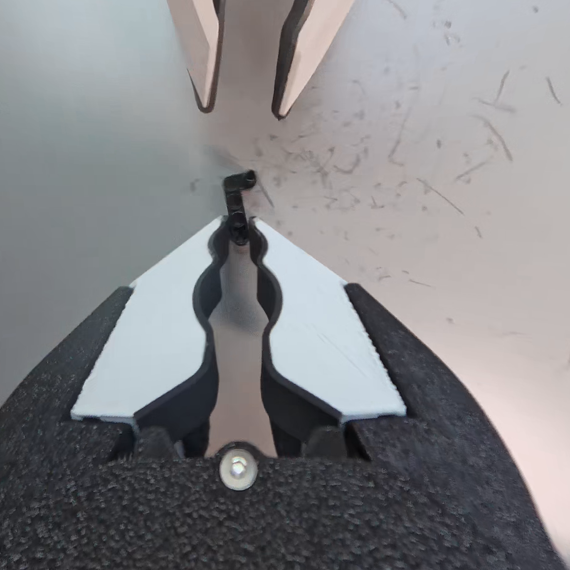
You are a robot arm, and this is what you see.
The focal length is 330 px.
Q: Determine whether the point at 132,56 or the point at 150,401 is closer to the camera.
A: The point at 150,401, by the look of it.
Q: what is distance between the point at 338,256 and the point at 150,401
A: The distance is about 11.5 cm.
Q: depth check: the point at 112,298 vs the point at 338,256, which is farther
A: The point at 338,256 is farther.
